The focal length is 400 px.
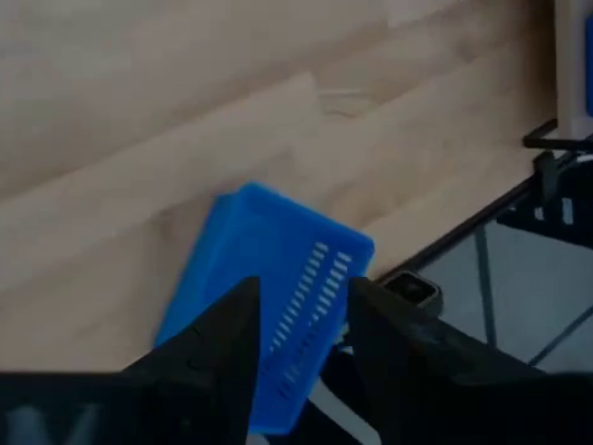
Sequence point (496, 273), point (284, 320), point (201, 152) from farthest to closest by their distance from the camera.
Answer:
point (496, 273)
point (284, 320)
point (201, 152)

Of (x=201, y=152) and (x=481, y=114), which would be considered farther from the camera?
(x=481, y=114)

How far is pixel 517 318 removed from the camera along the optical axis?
2.220m

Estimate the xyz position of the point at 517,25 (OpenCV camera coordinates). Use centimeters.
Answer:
(20.9, -18.8, 39.2)

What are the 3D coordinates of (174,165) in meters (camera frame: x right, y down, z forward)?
(-0.081, -0.038, 0.261)

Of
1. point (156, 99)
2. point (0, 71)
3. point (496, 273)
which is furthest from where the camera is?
point (496, 273)

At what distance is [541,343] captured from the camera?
2428mm

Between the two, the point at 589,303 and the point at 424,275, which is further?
the point at 589,303

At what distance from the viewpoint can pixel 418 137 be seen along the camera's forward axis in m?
0.365

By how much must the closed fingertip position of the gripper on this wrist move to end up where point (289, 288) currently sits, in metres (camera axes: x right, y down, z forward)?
(-0.009, 0.033, 0.212)

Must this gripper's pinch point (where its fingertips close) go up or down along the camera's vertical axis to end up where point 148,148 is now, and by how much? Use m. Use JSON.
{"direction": "up", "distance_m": 0.067}

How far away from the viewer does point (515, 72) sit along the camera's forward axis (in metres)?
0.408

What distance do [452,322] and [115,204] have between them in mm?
1924

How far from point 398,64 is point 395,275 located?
0.182 meters

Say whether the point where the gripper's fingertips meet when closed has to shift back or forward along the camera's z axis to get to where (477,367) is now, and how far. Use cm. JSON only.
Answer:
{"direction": "back", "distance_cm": 4.8}

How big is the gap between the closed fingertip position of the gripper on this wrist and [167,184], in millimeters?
182

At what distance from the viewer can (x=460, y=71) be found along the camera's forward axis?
14.55 inches

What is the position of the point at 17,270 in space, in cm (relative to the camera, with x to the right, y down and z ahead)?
(-16.8, 2.9, 22.8)

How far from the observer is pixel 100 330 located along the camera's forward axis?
10.33 inches

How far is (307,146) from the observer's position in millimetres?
309

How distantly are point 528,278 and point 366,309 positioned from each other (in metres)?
2.425

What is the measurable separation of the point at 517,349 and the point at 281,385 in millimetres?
2441

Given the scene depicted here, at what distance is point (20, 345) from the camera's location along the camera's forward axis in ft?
0.784

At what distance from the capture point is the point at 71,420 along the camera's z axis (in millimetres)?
33

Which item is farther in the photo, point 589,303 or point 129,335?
point 589,303

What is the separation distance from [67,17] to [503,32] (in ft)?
1.211
